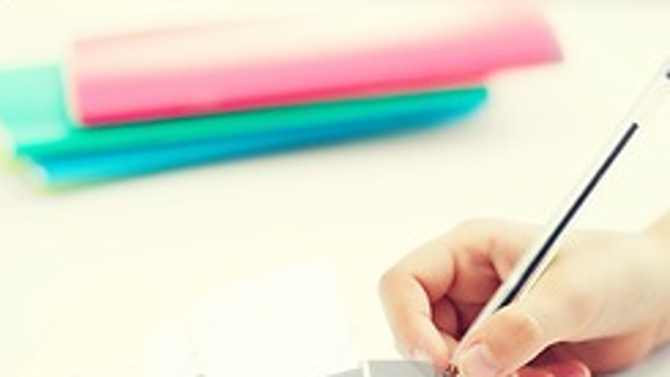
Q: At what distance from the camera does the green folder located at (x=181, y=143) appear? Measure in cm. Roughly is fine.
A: 133 centimetres
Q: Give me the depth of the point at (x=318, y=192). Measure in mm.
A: 1294 millimetres
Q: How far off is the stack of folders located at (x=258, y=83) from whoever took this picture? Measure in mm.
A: 1341 millimetres
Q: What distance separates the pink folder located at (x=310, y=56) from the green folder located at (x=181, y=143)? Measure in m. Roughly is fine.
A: 0.09 metres
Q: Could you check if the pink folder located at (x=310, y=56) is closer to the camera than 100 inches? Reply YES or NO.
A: YES
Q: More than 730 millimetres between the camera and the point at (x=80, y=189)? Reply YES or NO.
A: YES
